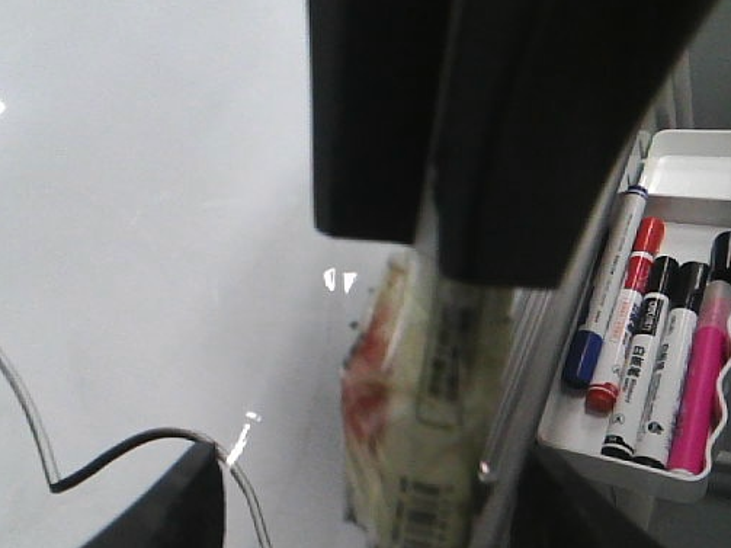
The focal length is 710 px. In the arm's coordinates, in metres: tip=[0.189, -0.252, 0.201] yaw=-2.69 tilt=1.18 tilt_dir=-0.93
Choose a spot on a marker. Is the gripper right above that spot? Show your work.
Marker: pixel (587, 339)
Where the gripper would land: (367, 496)
Error right in the image ≈ 0.037 m
Error up in the image ≈ 0.220 m
Image right, in the arm's axes = (cos(yaw), sin(yaw)) = (cos(-2.69), sin(-2.69)) = (-0.900, -0.436)
Image up, in the arm's axes = (-sin(yaw), cos(yaw)) = (0.436, -0.900)
Move = error right · image right + error up · image up = 0.037 · (-0.900, -0.436) + 0.220 · (0.436, -0.900) = (0.063, -0.214) m
Target = tip + move = (0.189, -0.252) + (0.063, -0.214) = (0.252, -0.466) m
Length of the move = √(0.063² + (-0.214)²) = 0.223 m
Lined up (within 0.02 m)? 0.223 ≥ 0.02, so no
